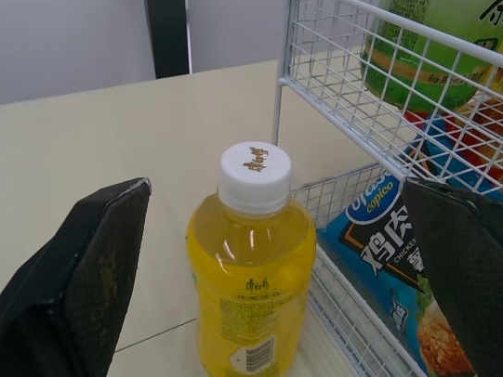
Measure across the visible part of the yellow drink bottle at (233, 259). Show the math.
True size ≈ 5.8 cm
Edges: (189, 259), (314, 259)
Apparent size = 314 − 189 = 125 px
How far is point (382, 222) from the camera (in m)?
0.237
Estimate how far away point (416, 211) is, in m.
0.094
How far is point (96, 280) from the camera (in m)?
0.066
